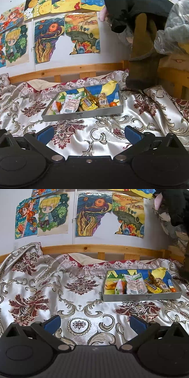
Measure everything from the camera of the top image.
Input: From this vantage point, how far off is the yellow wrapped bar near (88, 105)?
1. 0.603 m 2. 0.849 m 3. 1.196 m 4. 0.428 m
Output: 4
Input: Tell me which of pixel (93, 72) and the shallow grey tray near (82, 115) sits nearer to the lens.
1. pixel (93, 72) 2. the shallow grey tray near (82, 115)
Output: 2
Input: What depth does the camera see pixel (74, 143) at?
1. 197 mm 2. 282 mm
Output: 2
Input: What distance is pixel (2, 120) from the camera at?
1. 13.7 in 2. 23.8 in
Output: 1
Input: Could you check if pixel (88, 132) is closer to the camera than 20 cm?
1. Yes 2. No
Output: 2
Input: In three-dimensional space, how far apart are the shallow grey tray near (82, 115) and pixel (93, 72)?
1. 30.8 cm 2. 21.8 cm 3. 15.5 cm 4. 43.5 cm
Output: 4
